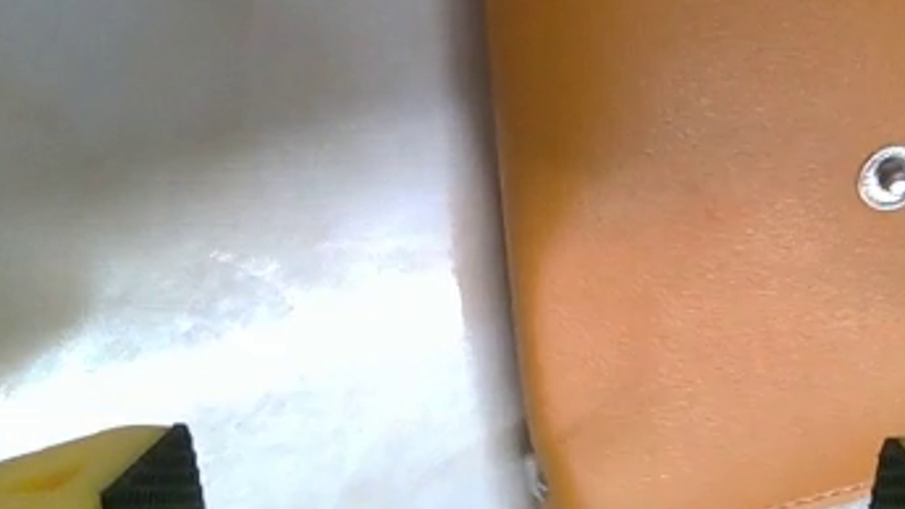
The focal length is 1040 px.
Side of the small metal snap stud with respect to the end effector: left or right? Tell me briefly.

Should be right.

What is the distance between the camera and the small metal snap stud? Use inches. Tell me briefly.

5.3 inches from the camera.

